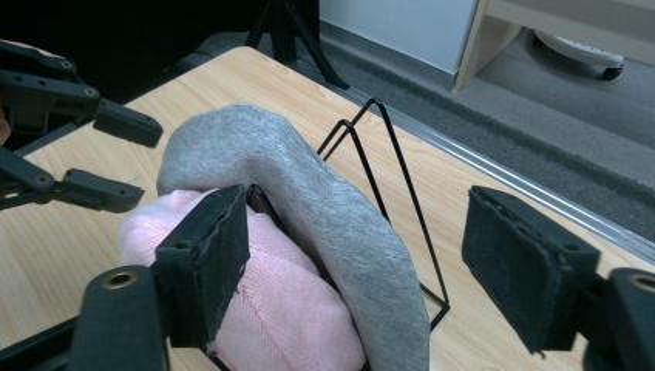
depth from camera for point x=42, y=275 0.332 m
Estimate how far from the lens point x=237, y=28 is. 1.543 m
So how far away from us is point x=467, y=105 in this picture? 1.350 m
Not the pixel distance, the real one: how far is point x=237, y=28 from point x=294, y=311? 1.662 m
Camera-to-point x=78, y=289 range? 0.321 m
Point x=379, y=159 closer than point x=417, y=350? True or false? False
